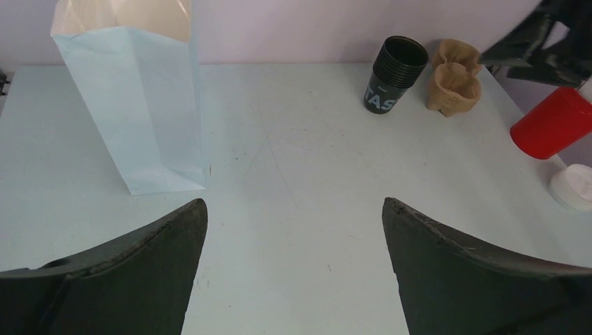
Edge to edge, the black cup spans 84 mm.
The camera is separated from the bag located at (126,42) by 264 mm.
